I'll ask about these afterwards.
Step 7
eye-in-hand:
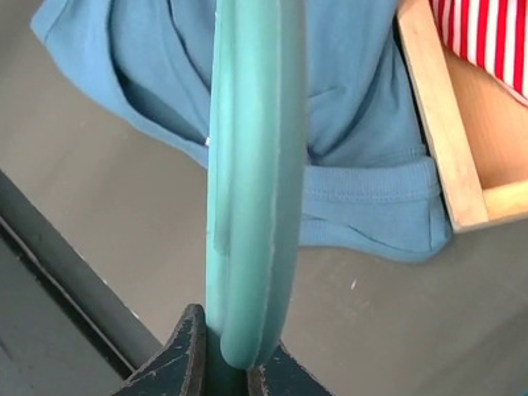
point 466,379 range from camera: 0.295 m
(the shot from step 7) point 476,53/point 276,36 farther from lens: Point 476,53
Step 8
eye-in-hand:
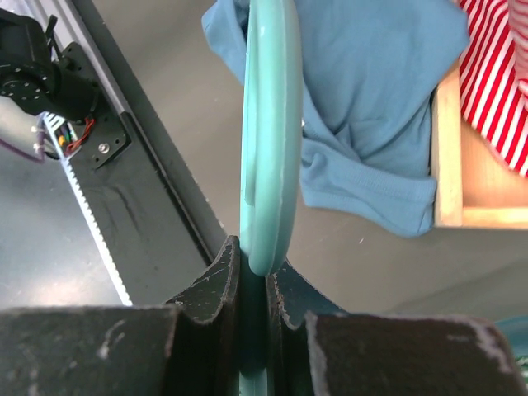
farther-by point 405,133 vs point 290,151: 0.234 m
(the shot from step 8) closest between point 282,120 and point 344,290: Point 282,120
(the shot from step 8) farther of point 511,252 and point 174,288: Point 174,288
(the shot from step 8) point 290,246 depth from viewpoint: 0.351 m
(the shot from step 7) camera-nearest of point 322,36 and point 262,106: Point 262,106
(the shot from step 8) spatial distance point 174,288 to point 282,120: 0.363 m
